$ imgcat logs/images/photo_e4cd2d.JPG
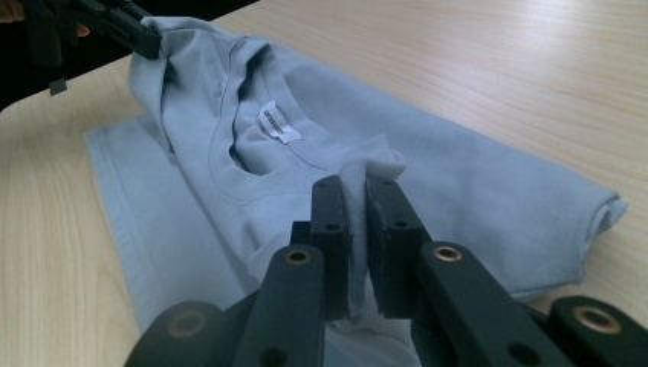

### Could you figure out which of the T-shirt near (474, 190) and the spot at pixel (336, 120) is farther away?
The spot at pixel (336, 120).

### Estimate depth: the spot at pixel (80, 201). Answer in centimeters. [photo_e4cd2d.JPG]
26.5 cm.

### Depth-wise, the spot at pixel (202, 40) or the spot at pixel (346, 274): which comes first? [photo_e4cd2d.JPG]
The spot at pixel (346, 274).

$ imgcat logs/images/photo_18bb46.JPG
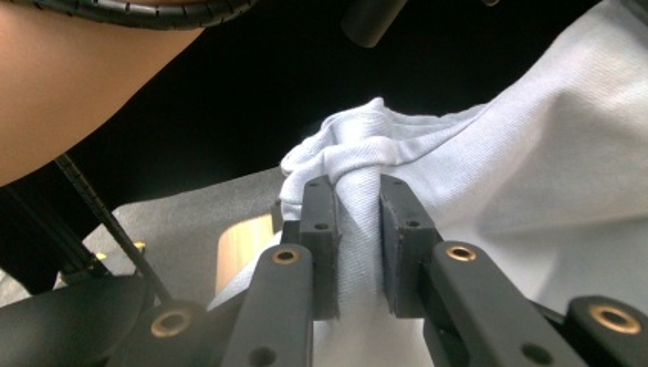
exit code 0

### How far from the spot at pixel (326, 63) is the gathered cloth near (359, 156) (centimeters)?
111.0 cm.

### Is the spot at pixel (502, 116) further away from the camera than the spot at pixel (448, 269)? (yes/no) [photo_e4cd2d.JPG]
Yes.

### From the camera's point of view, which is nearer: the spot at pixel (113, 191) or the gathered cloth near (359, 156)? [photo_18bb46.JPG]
The gathered cloth near (359, 156).

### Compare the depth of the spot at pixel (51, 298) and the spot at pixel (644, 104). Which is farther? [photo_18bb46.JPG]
The spot at pixel (51, 298).

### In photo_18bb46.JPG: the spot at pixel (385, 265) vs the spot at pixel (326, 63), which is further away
The spot at pixel (326, 63).

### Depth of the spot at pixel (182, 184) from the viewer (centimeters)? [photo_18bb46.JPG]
140.4 cm.

